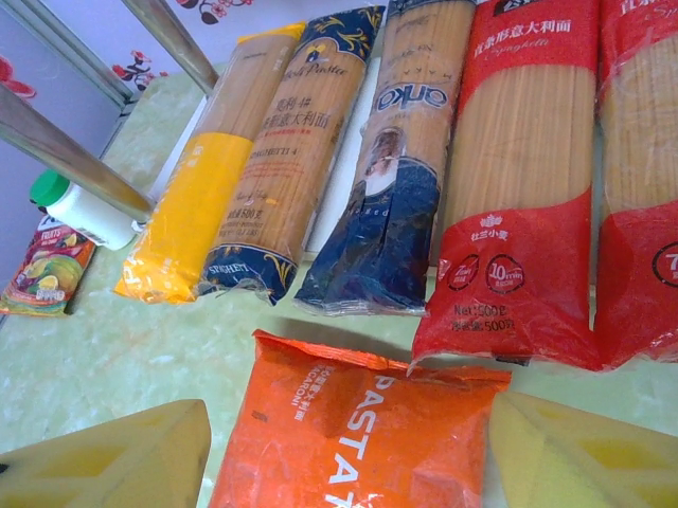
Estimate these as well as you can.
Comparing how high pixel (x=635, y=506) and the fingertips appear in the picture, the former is lower.
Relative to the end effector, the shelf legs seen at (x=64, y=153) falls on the left.
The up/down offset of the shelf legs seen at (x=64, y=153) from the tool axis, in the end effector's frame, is 11 millimeters up.
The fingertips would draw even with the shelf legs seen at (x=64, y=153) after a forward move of 250 millimeters.
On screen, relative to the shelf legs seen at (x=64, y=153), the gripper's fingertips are lower.
